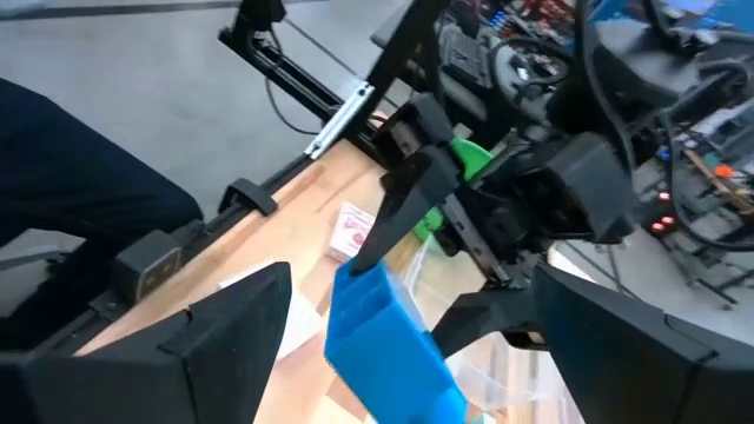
Getting the TCP in line with the brick near <383, 343> takes 8 mm to the left and 33 mm down.
The forward distance from the fingertips along the gripper's axis to the brick near <383, 343> is 13 mm.
